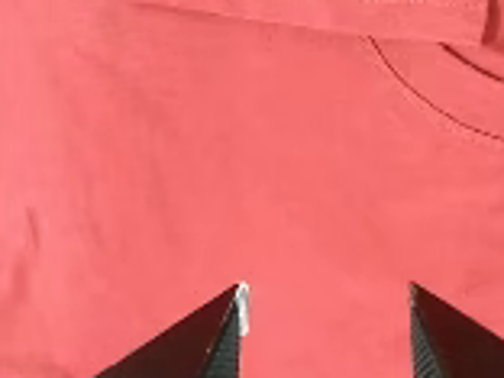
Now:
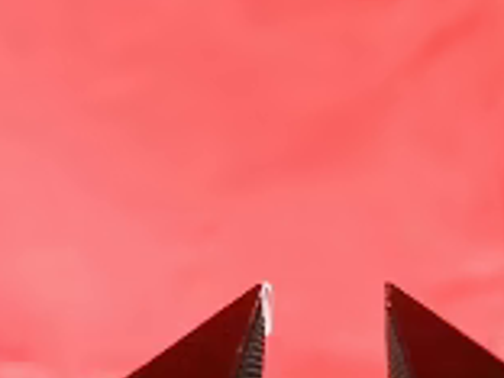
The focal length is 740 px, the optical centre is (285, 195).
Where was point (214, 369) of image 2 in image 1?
on the gripper
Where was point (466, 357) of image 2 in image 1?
on the gripper
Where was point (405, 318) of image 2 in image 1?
on the gripper
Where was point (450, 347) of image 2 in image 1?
on the gripper
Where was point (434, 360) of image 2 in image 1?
on the gripper
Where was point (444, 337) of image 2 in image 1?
on the gripper
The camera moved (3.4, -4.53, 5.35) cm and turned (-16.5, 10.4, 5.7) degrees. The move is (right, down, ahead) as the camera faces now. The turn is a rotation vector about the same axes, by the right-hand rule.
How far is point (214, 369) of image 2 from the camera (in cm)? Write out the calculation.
Same point in image 1: it moves with the camera, so can't triangulate
Depth ≈ 12.2 cm
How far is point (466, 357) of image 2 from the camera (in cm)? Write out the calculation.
Same point in image 1: it moves with the camera, so can't triangulate
Depth ≈ 12.5 cm
